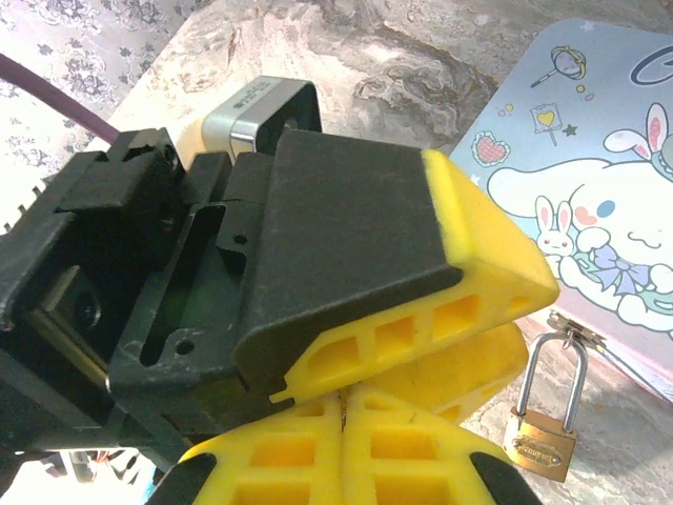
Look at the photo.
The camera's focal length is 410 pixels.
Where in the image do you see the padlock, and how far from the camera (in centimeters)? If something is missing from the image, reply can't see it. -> (x=539, y=442), 19.5cm
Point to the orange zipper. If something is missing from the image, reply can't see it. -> can't see it
